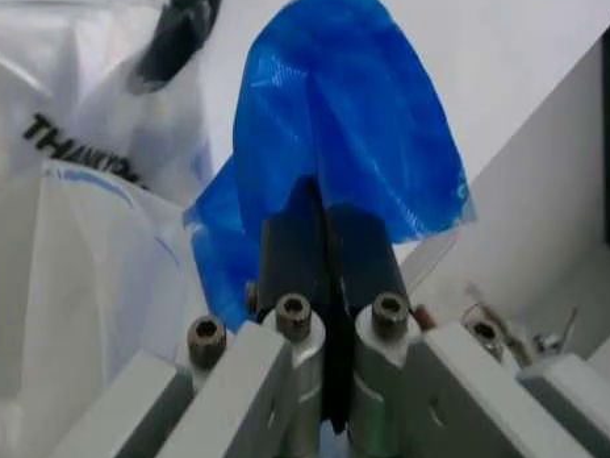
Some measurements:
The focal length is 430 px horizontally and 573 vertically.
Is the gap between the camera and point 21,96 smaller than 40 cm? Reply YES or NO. YES.
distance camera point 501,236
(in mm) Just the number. 4142
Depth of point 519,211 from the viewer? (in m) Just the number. 4.129
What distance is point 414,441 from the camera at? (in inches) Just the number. 3.3
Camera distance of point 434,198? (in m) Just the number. 0.133
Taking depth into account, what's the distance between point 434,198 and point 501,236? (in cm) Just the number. 440.3
